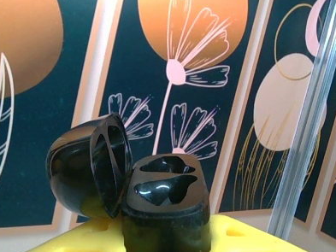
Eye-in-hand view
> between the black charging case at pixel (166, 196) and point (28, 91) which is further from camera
Point (28, 91).
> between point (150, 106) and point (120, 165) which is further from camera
Point (150, 106).
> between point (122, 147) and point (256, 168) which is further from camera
Point (256, 168).
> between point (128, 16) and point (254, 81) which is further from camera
Point (254, 81).
